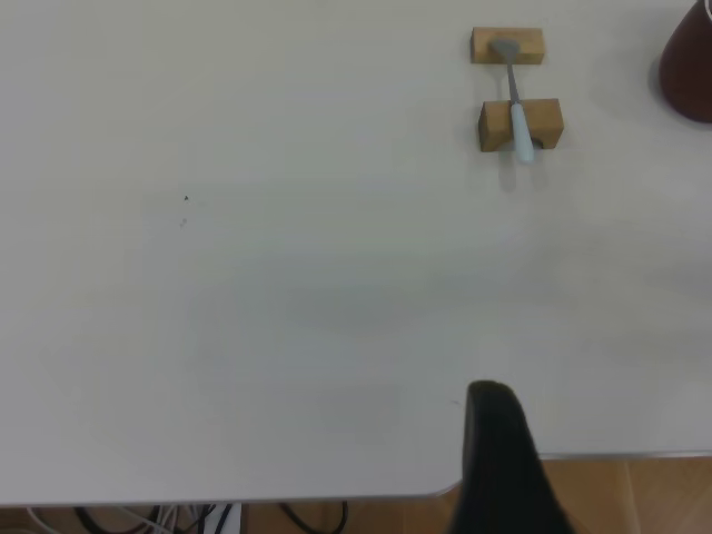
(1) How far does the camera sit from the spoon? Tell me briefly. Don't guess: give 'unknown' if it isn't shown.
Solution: From where the picture was taken, the spoon is about 565mm away.
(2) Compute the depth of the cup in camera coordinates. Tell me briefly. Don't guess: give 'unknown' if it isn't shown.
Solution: The distance from the camera to the cup is 543mm.
